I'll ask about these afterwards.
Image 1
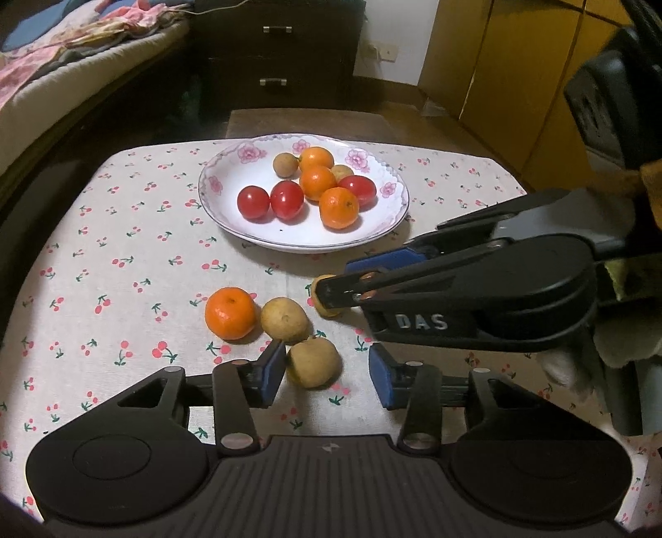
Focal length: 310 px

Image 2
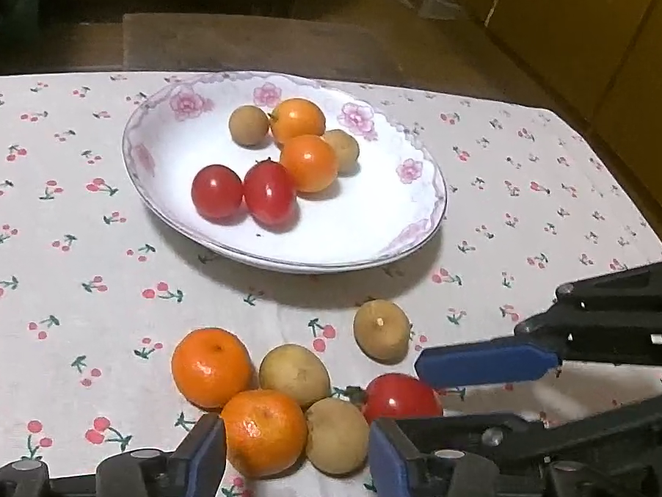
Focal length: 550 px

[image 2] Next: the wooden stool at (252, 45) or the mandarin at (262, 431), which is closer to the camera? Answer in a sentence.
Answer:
Between the wooden stool at (252, 45) and the mandarin at (262, 431), the one more in the foreground is the mandarin.
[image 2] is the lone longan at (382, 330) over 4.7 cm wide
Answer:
No.
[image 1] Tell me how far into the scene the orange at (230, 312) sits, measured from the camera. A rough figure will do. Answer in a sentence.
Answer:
As far as I can tell, the orange at (230, 312) is 17 cm from the camera.
